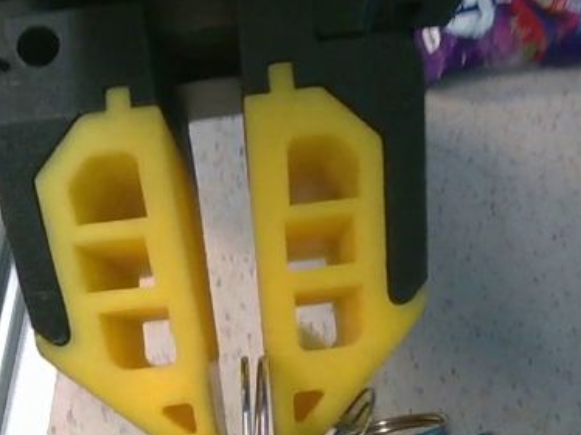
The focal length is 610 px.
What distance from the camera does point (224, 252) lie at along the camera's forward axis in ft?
1.106

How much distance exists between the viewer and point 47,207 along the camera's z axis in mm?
88

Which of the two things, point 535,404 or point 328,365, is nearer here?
point 328,365

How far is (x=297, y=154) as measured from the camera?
0.309 ft

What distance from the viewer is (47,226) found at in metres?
0.088

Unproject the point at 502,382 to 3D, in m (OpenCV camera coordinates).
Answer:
(0.112, 0.088, 0.322)

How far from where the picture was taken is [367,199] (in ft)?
0.303

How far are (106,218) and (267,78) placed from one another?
0.034 metres

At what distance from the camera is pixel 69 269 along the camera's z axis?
0.089m

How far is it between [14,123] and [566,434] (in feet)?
1.041

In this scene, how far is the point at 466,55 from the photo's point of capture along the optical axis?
402 millimetres

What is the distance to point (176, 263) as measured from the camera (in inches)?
3.59

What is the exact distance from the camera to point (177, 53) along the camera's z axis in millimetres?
114

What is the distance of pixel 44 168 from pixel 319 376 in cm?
5.3

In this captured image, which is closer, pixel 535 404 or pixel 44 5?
pixel 44 5

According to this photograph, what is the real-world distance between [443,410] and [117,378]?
10.01 inches

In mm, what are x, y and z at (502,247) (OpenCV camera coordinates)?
(123, 18, 361)

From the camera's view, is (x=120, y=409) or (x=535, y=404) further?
(x=535, y=404)

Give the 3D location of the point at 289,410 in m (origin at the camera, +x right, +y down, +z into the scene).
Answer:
(0.000, 0.031, 0.096)

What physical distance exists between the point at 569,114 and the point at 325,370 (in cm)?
37.6

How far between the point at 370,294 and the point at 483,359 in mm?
258
